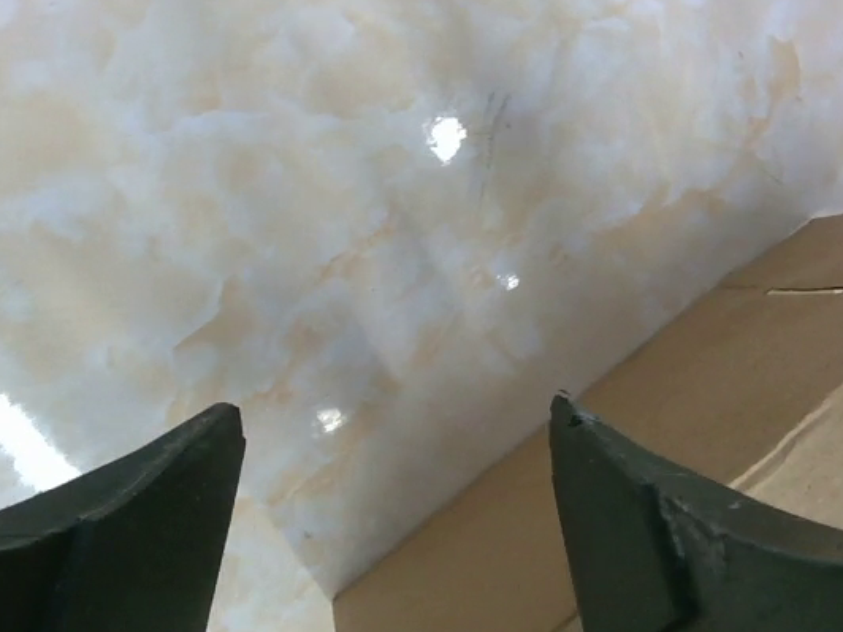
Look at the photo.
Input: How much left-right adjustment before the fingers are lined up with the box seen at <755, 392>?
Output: 9.2 cm to the right
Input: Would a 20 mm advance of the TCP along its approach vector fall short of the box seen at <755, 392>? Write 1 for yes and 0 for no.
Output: 0
